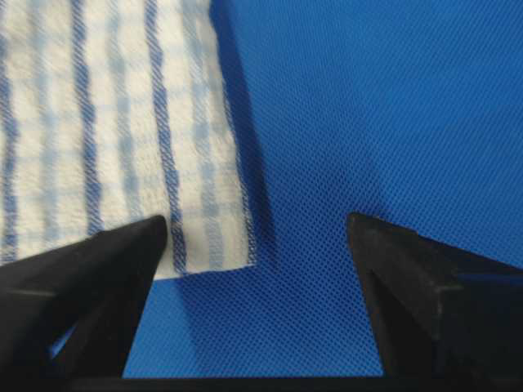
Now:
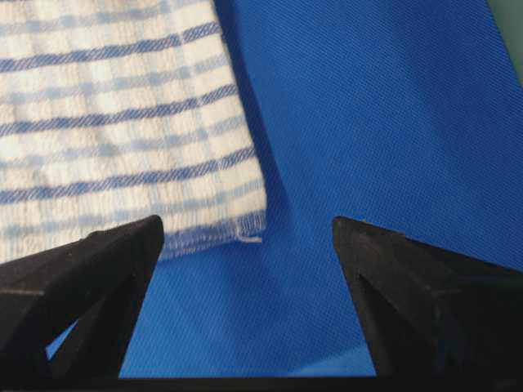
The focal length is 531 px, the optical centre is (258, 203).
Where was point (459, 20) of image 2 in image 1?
out of view
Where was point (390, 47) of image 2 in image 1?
out of view
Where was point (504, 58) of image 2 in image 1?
out of view
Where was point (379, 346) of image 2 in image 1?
on the gripper
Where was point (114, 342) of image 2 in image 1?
on the gripper
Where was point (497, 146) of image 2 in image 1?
out of view
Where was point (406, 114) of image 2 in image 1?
out of view
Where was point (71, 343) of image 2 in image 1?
on the gripper
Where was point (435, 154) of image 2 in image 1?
out of view
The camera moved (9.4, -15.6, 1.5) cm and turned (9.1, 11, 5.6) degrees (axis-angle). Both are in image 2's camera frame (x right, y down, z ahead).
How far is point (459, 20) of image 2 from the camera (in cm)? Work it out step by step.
Same point in image 1: out of view, so can't triangulate
Estimated depth ≈ 24.4 cm
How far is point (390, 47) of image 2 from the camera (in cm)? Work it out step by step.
Same point in image 1: out of view, so can't triangulate
Estimated depth ≈ 23.7 cm
